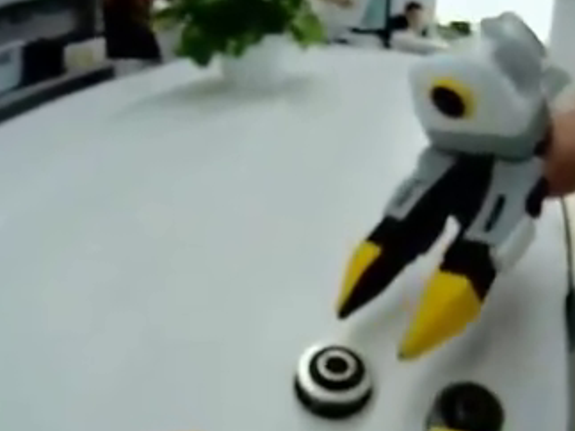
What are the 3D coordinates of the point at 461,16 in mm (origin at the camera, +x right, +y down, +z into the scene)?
(2024, -2463, 3781)

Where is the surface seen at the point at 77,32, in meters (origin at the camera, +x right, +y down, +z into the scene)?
(-1.480, -1.328, 2.164)

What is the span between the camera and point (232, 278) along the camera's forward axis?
276mm

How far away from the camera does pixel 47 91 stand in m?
2.062

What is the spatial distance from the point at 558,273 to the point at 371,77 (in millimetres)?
807

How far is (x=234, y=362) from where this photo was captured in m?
0.211

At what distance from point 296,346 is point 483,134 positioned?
16.7 centimetres

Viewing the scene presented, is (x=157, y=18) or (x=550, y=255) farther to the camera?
(x=157, y=18)

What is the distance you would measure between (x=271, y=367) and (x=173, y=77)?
3.259ft

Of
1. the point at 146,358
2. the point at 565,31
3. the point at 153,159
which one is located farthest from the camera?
the point at 565,31

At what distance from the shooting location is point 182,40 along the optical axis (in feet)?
2.412

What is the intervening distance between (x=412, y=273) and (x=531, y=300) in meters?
0.103

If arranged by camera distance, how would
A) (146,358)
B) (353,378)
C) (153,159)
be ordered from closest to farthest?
(353,378) → (146,358) → (153,159)

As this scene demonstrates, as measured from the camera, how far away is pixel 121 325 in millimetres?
235

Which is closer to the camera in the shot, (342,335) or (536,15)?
(342,335)

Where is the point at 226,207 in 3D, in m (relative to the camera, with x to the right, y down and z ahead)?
(-0.058, -0.008, 0.365)

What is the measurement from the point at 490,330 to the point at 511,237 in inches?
3.79

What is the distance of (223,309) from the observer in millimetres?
249

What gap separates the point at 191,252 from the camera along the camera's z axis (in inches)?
11.99

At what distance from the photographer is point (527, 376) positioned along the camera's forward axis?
19.0 cm

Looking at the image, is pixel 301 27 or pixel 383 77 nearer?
pixel 301 27

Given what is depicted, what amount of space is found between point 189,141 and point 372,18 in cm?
167.6

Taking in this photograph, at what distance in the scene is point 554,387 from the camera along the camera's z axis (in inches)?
7.09
